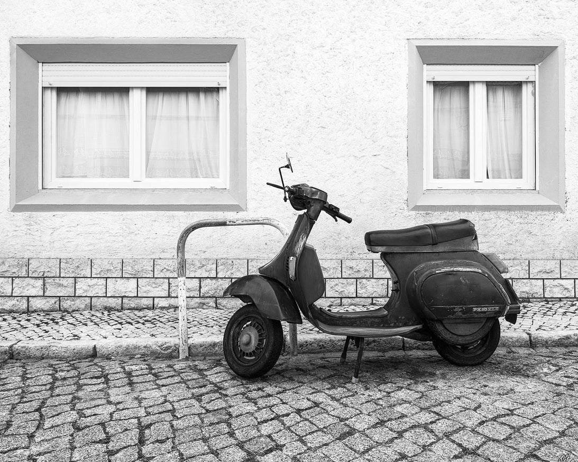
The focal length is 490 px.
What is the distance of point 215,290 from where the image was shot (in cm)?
582

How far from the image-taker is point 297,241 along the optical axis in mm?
3597

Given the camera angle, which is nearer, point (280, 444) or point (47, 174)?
point (280, 444)

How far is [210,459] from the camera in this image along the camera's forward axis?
2323 millimetres

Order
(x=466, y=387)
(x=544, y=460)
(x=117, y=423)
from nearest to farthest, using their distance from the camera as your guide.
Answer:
(x=544, y=460) → (x=117, y=423) → (x=466, y=387)

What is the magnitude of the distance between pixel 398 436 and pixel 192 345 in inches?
86.5

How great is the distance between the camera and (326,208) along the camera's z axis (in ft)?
11.9

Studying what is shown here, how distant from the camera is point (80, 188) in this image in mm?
6180

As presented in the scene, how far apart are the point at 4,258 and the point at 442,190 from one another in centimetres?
549

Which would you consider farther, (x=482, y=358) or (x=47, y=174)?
(x=47, y=174)

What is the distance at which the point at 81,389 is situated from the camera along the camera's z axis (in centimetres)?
334

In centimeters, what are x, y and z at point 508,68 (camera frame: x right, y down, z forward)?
(283, -209, 633)

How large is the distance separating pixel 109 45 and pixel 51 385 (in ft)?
13.8

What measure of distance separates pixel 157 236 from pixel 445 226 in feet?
11.7

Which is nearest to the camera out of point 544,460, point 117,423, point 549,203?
point 544,460

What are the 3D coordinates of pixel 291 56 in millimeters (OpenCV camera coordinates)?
(24, -2136, 5959)

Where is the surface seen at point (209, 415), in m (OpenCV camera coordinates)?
(-0.47, 1.09, 2.86)

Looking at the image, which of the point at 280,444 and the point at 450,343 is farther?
the point at 450,343

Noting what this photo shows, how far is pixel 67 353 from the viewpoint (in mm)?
4202

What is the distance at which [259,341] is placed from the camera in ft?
11.3

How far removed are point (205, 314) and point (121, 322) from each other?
89 centimetres

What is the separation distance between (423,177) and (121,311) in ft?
13.5

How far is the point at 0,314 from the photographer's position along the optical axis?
222 inches
